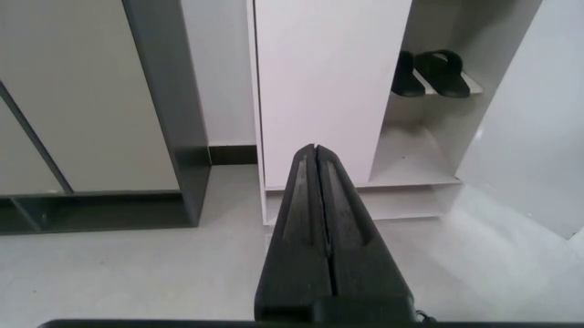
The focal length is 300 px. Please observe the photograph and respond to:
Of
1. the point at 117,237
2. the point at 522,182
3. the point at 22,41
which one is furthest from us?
the point at 117,237

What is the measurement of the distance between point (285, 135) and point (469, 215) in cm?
60.9

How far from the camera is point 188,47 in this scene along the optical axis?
74.2 centimetres

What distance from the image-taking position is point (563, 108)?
1.728ft

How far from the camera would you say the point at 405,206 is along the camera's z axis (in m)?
0.83

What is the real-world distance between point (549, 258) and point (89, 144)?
44.42 inches

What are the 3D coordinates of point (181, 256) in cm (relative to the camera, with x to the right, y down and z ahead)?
(-27.4, 21.7, 74.8)

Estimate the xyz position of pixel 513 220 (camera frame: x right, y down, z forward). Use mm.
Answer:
(632, 144, 839)

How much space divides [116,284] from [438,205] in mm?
846

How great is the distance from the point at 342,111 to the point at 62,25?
48.5 centimetres

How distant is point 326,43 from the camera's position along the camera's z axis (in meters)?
0.50

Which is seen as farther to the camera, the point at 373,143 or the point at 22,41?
the point at 373,143

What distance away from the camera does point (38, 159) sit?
2.049 feet

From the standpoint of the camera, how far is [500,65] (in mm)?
587

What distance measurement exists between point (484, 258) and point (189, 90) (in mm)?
863

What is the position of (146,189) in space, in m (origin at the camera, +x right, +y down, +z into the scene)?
(-0.335, 0.045, 0.693)

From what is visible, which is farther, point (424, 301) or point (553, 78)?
point (424, 301)

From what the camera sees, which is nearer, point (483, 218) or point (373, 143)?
point (373, 143)

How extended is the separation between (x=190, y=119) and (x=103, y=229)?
37.2 centimetres

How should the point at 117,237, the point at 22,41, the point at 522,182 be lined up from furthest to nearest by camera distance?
the point at 117,237 → the point at 522,182 → the point at 22,41

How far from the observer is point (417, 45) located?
779mm

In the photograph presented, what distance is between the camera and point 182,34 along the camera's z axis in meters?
0.70

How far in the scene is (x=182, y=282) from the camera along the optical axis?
70.1 centimetres
